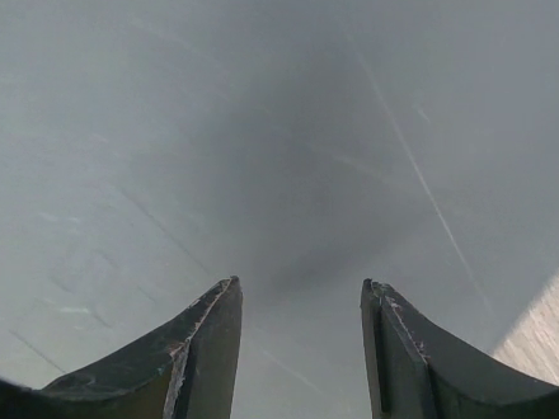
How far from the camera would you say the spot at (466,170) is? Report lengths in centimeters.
19.1 cm.
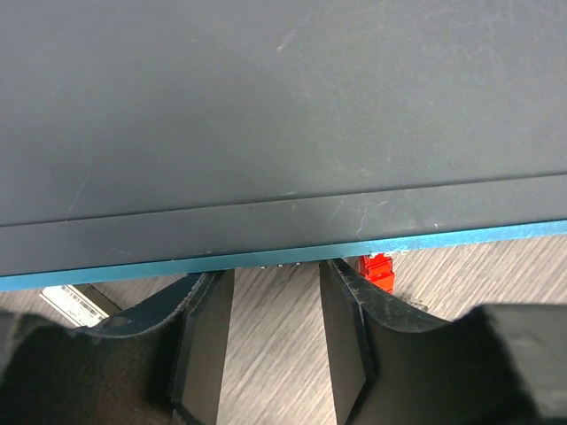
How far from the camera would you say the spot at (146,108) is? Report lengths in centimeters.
10.8 cm.
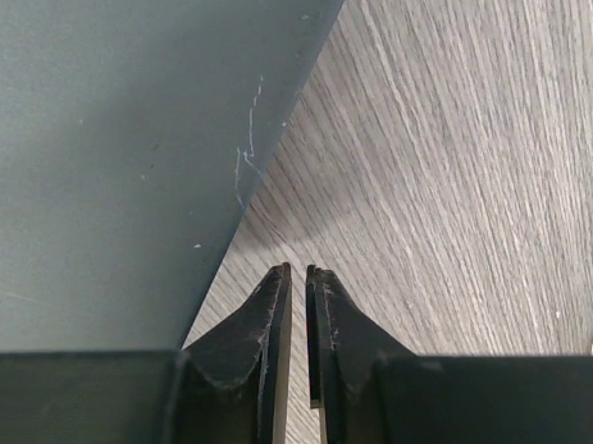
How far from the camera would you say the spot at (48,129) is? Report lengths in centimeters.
8.5 cm.
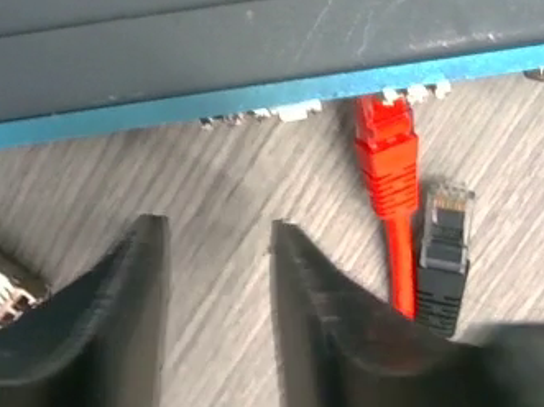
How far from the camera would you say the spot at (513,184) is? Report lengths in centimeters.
18.3 cm.
